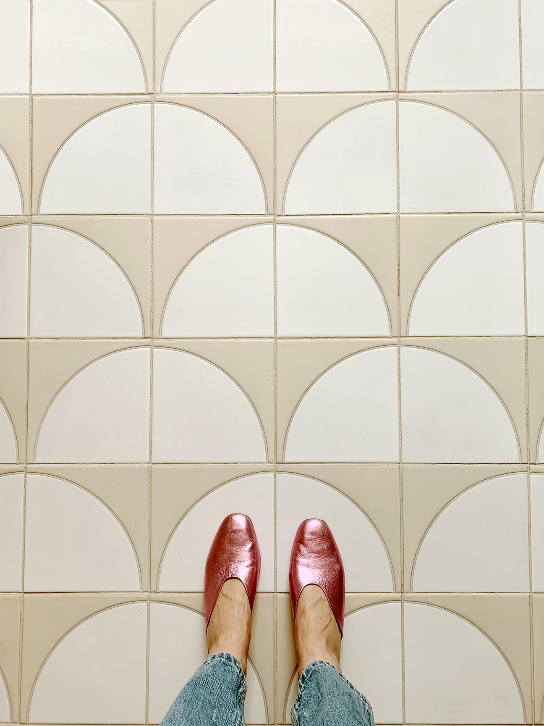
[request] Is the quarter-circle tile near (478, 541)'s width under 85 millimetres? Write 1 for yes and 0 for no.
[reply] 0
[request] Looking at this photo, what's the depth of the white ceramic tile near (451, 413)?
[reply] 964 millimetres.
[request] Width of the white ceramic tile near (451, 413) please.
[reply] 179 millimetres.
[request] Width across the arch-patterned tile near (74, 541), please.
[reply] 184 millimetres.
